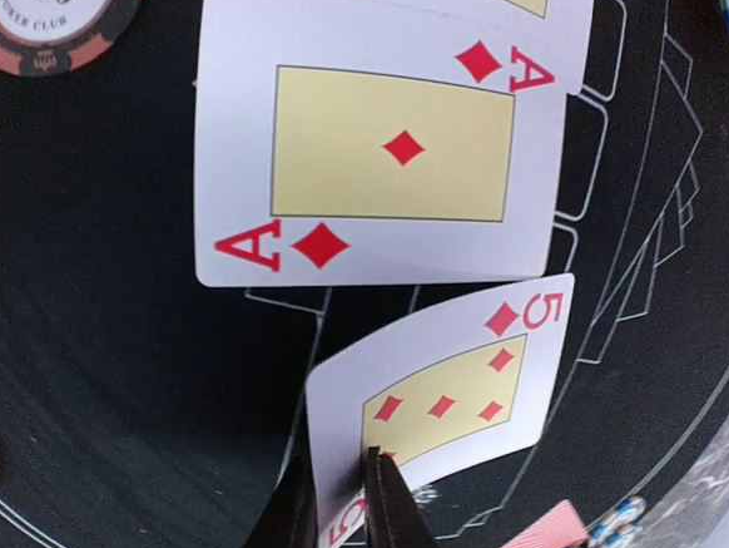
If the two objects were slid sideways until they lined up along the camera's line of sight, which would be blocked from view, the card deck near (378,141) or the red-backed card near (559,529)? the red-backed card
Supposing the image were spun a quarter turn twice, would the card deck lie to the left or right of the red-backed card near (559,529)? right
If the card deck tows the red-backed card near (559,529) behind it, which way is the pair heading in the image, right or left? left
